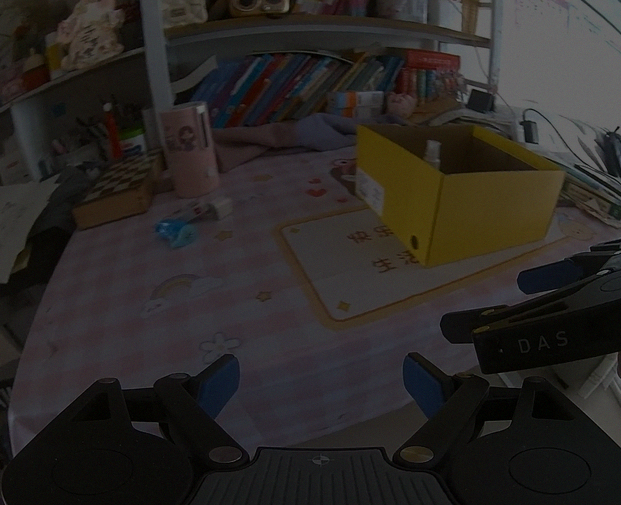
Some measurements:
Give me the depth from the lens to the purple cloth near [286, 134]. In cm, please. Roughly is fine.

70 centimeters

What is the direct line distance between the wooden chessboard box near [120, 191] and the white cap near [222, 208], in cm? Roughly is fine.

21 centimeters

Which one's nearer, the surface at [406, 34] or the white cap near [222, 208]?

the white cap near [222, 208]

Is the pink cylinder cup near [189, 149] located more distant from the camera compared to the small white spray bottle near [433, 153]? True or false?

true

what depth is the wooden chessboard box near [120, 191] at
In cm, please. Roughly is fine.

51 centimeters

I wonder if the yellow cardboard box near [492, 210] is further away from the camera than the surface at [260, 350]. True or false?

true

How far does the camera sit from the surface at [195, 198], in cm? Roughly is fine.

57 centimeters

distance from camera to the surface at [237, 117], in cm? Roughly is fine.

79 centimeters

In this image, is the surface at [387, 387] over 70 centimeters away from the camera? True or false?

false

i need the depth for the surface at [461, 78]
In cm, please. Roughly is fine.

88 centimeters

